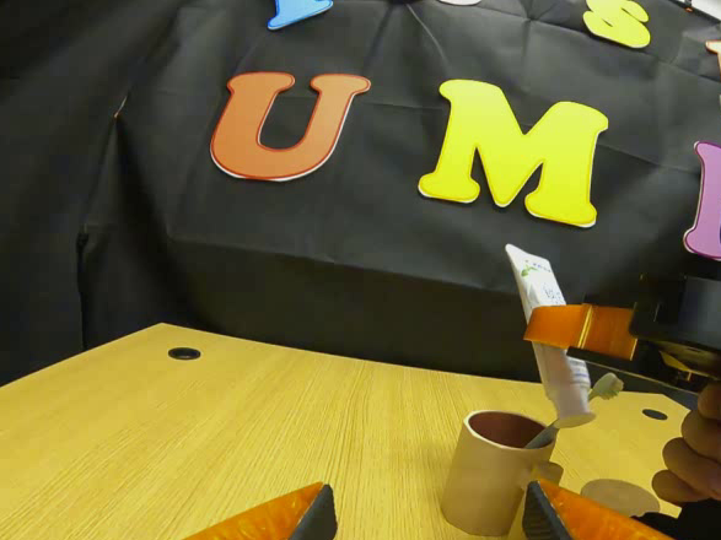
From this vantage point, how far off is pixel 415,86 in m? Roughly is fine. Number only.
0.69
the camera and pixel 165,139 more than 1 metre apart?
Nope
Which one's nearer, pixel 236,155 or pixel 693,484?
pixel 693,484
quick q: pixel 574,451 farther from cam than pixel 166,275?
Nope
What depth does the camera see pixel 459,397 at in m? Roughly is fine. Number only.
0.53
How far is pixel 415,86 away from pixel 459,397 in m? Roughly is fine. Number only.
0.64
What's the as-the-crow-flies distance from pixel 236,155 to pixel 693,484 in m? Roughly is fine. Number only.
0.79
